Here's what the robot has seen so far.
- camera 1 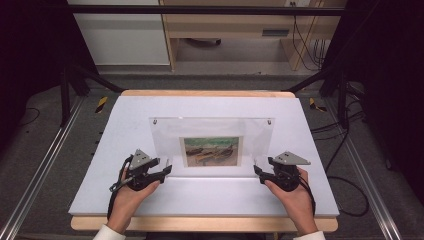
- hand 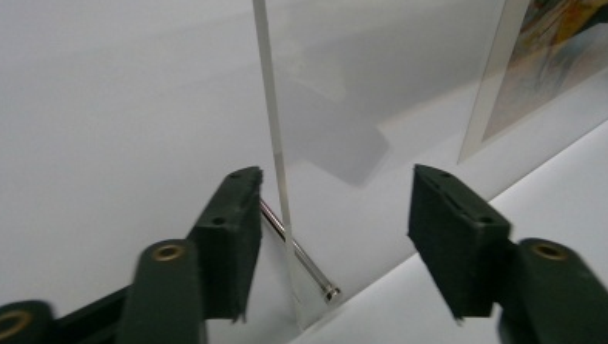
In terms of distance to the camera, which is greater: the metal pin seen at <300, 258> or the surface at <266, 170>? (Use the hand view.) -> That's the surface at <266, 170>.
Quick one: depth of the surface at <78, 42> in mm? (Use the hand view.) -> Somewhere near 247 mm.
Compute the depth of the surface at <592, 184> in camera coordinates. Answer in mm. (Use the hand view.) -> Estimated at 197 mm.
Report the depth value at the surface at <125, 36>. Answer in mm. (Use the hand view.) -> Looks like 256 mm.
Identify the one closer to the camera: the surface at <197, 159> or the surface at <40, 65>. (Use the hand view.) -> the surface at <197, 159>
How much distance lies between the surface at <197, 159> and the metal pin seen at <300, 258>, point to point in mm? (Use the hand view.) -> The distance is about 81 mm.
